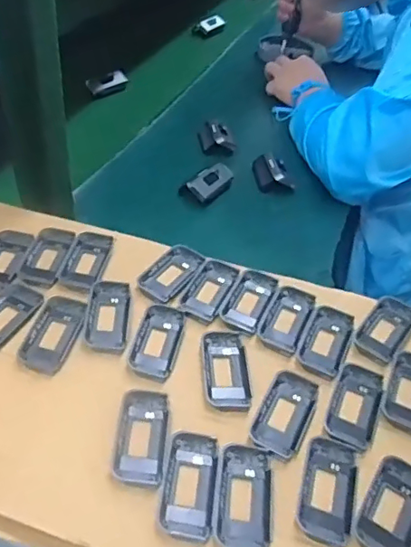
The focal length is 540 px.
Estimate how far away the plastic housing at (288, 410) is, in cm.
42.8
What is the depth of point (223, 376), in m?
0.454
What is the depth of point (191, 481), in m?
0.379
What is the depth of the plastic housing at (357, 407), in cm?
43.6
